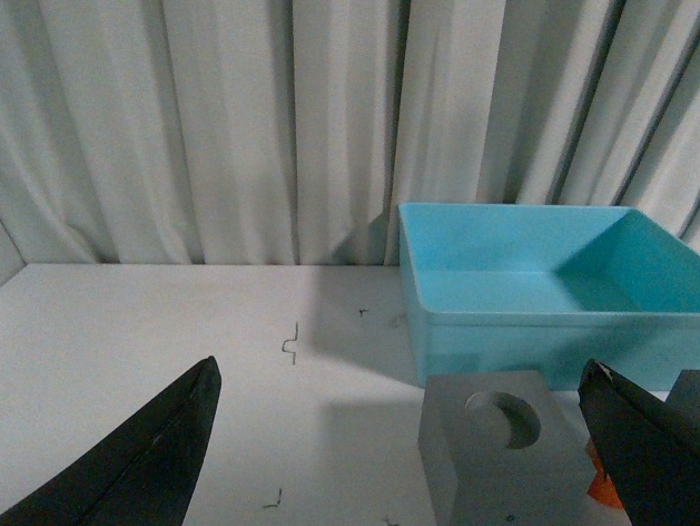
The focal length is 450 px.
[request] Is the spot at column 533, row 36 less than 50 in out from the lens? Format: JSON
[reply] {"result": true}
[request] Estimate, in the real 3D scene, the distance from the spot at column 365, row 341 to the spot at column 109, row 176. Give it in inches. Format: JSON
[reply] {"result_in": 14.7}
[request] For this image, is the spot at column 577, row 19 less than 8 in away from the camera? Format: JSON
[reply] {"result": false}
